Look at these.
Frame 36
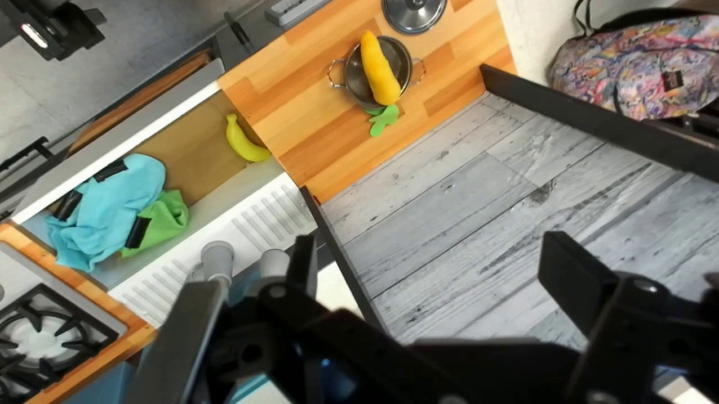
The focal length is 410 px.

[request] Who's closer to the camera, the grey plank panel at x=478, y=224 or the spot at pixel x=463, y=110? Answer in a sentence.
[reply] Of the grey plank panel at x=478, y=224 and the spot at pixel x=463, y=110, the shallower in depth is the grey plank panel at x=478, y=224.
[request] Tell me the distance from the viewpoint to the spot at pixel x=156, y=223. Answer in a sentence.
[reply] The camera sees the spot at pixel x=156, y=223 at a depth of 59.9 cm.
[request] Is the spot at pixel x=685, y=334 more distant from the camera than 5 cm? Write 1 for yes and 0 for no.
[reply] 1
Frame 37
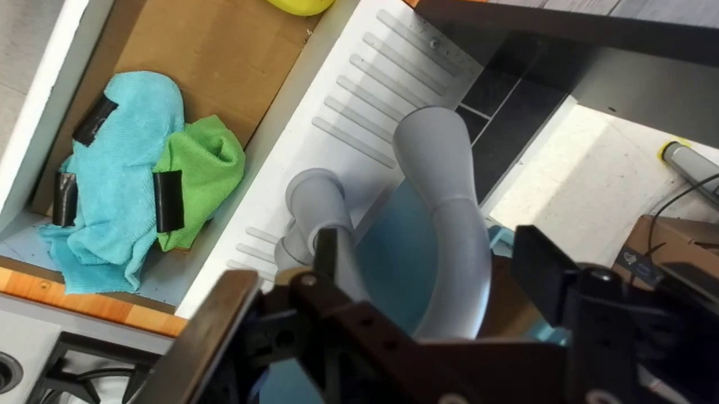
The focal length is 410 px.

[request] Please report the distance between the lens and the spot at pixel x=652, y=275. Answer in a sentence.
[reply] From the lens, the spot at pixel x=652, y=275 is about 123.1 cm away.
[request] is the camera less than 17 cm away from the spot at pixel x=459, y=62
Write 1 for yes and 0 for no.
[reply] 0
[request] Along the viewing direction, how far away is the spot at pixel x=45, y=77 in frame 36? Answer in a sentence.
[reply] Seen from the camera, the spot at pixel x=45, y=77 in frame 36 lies at a depth of 94.1 cm.
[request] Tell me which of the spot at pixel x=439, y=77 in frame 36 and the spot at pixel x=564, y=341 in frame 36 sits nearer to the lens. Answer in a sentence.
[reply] Depth-wise, of the spot at pixel x=439, y=77 in frame 36 and the spot at pixel x=564, y=341 in frame 36, the nearer is the spot at pixel x=564, y=341 in frame 36.
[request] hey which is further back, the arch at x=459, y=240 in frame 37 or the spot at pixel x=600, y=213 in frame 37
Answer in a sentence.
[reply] Comparing the arch at x=459, y=240 in frame 37 with the spot at pixel x=600, y=213 in frame 37, the object at greater depth is the spot at pixel x=600, y=213 in frame 37.
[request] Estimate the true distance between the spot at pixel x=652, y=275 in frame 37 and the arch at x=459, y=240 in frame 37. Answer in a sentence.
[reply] The spot at pixel x=652, y=275 in frame 37 and the arch at x=459, y=240 in frame 37 are 137.5 cm apart.
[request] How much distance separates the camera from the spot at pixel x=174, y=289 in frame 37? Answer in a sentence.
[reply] The estimated depth of the spot at pixel x=174, y=289 in frame 37 from the camera is 38.9 cm.
